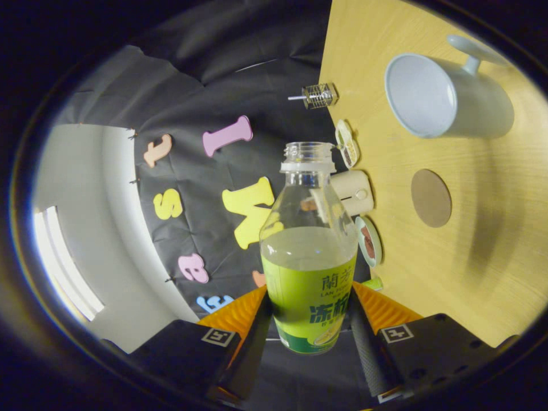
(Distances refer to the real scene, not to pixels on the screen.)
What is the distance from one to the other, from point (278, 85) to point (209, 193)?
2.443 feet

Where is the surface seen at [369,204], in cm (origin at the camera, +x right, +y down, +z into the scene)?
(25.7, -0.4, 45.4)

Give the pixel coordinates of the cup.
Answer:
(442, 97)

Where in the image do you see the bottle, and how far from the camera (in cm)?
[308,251], 8.9 cm

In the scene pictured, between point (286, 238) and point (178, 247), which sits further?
point (178, 247)

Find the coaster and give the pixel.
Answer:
(431, 197)

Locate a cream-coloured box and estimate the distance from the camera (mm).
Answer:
(355, 192), 441 mm

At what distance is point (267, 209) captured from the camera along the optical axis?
0.88 metres

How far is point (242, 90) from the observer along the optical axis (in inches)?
31.77

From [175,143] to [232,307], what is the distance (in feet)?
3.85

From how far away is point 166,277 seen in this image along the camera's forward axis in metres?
1.21

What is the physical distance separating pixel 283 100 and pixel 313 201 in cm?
89.2

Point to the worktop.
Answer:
(487, 240)

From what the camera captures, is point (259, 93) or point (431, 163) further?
point (259, 93)

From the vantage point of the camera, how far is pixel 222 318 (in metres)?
0.08

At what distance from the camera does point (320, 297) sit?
8.9cm

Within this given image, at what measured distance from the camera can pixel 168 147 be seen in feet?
3.21

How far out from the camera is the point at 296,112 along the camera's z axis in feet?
2.50

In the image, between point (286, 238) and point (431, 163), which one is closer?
point (286, 238)

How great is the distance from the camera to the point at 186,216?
3.341 ft

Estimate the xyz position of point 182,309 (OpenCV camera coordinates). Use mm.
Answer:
(-919, 1070, 1272)

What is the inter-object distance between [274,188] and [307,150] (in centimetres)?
75.7
